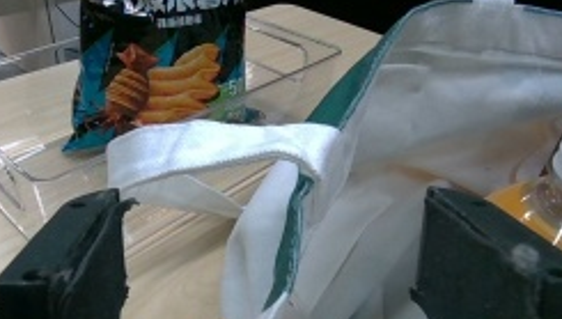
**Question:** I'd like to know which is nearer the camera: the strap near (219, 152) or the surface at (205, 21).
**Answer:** The strap near (219, 152).

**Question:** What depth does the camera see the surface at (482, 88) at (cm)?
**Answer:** 30.1 centimetres.

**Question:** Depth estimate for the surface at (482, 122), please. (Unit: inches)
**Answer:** 12.4 inches.

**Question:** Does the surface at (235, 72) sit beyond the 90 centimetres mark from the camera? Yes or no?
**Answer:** No.

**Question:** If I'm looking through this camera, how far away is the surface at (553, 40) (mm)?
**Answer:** 300 millimetres.

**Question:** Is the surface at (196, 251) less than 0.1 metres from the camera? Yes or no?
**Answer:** No.

